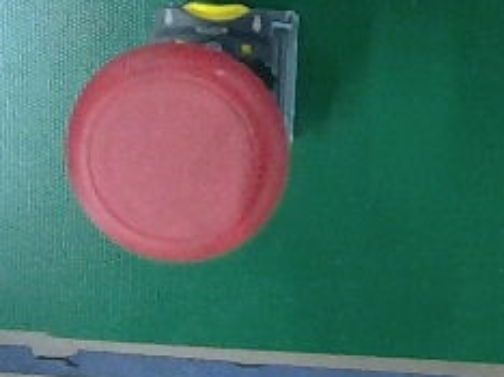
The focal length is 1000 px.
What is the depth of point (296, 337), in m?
0.253
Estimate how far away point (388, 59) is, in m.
0.242
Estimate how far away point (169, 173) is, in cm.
18.5
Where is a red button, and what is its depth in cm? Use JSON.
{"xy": [177, 132], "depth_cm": 18.4}
